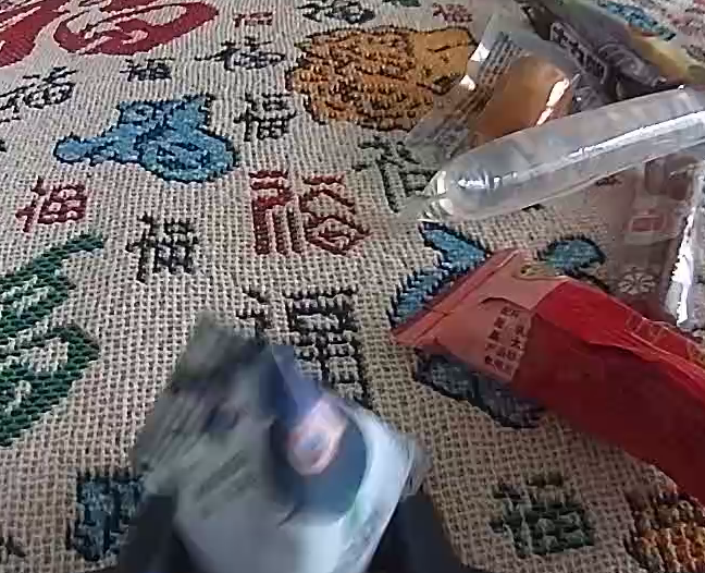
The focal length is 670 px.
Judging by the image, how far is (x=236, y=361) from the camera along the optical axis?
0.11 metres

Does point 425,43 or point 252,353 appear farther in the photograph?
point 425,43

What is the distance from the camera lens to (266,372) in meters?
0.11

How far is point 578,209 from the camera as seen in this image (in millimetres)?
198

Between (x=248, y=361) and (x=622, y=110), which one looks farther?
(x=622, y=110)

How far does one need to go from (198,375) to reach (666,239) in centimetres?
12.9

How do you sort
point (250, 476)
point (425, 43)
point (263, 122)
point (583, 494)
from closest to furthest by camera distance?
1. point (250, 476)
2. point (583, 494)
3. point (263, 122)
4. point (425, 43)

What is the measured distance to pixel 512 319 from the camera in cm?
13.8

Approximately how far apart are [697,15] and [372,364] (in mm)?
351

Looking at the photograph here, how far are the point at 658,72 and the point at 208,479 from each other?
0.734 feet

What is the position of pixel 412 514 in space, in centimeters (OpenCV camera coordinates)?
(1.0, 3.7, 10.5)

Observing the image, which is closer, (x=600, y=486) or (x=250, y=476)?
(x=250, y=476)

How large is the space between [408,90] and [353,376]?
0.13 meters

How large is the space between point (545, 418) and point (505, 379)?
15 millimetres

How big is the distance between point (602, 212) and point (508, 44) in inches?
3.13

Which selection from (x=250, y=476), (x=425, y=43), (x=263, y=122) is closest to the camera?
(x=250, y=476)

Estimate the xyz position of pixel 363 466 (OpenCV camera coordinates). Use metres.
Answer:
(0.002, 0.028, 0.103)

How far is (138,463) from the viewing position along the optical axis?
0.374ft

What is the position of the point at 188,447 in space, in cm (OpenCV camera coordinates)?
(-2.8, 2.7, 10.9)

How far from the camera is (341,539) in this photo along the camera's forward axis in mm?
97

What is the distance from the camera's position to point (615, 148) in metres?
0.19

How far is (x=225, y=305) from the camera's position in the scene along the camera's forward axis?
0.16 metres

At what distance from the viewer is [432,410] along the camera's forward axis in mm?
141
